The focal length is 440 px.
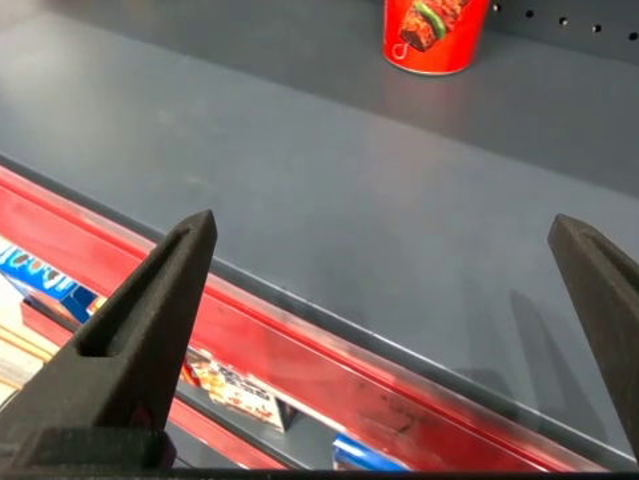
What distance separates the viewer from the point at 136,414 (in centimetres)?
7.9

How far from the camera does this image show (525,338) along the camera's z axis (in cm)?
16.3

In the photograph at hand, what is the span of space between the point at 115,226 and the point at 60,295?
0.48 m

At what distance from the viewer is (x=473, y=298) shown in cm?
17.5

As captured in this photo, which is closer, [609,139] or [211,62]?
[609,139]

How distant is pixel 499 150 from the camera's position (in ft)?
0.75

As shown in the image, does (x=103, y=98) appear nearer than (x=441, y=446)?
No

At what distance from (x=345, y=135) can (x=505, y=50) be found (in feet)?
0.47

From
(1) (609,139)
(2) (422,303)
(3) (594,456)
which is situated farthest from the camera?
(1) (609,139)

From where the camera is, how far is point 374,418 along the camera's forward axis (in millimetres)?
169

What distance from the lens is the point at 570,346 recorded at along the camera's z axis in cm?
16.0

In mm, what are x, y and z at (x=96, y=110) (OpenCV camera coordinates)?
(-131, -77, 268)

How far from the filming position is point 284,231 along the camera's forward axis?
0.20 meters

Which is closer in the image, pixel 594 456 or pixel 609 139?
pixel 594 456

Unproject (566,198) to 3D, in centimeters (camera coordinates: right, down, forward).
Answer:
(12.2, -2.1, 20.6)

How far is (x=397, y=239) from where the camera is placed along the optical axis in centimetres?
19.6

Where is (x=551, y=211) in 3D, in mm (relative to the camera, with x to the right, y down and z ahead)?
(112, -14, 201)

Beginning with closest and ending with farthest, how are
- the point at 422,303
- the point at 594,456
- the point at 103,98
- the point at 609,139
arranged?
1. the point at 594,456
2. the point at 422,303
3. the point at 609,139
4. the point at 103,98

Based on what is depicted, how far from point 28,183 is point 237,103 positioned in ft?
0.38

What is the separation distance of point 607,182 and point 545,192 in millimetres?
35

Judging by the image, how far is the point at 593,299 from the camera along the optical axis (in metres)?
0.10

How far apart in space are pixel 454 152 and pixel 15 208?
0.778ft

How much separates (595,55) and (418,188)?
211mm
